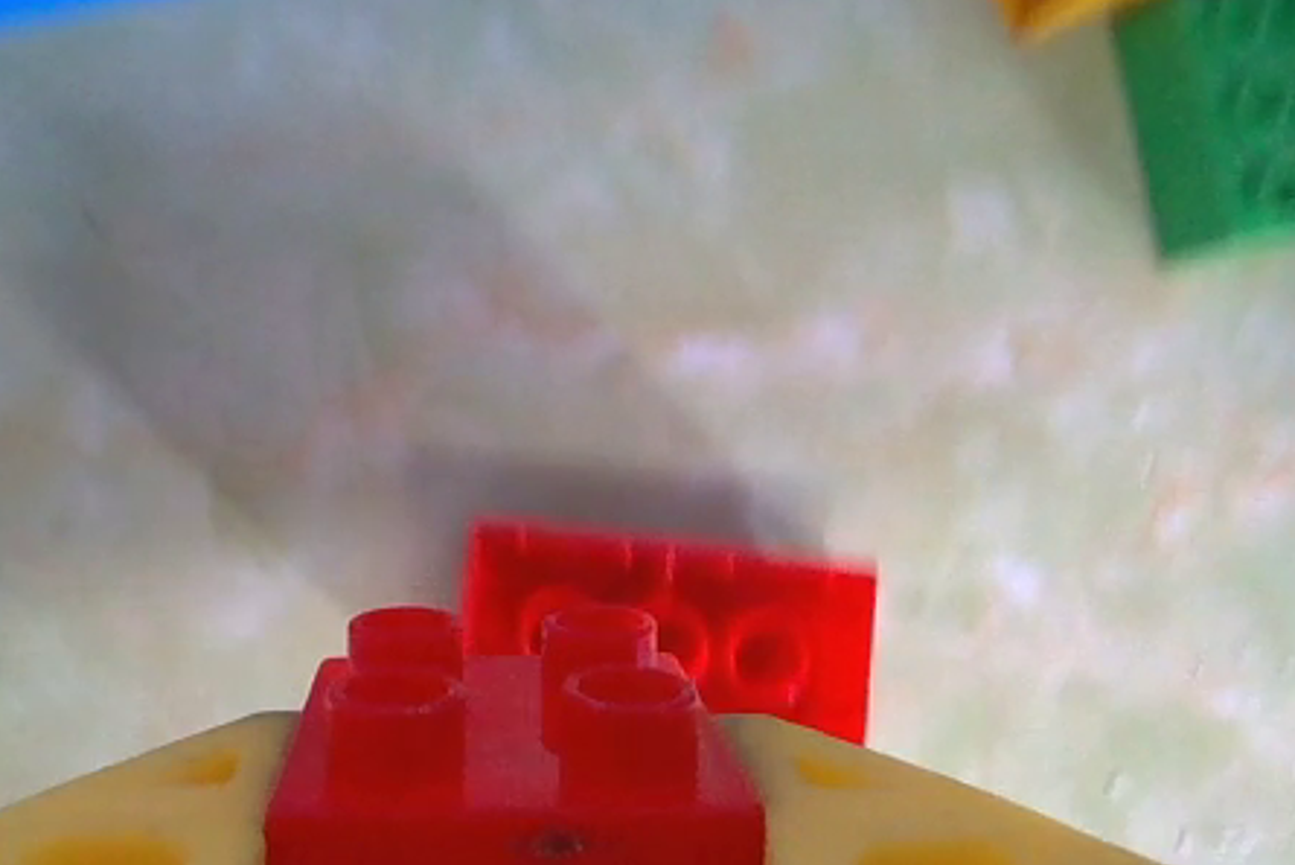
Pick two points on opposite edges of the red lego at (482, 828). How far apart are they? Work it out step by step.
Physical size ~ 3.1 cm
Opposite edges: (266, 828), (763, 828)
Size in the image = 763 - 266 = 497 px
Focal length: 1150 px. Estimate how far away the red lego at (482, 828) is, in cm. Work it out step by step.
Depth = focal length * physical size / size in the image = 1150 * 3.1 / 497 = 7.2 cm
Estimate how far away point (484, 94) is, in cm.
20.4
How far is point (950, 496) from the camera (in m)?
0.204
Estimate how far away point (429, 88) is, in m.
0.203
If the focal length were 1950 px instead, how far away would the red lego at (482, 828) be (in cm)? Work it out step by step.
Depth = focal length * physical size / size in the image = 1950 * 3.1 / 497 = 12.2 cm
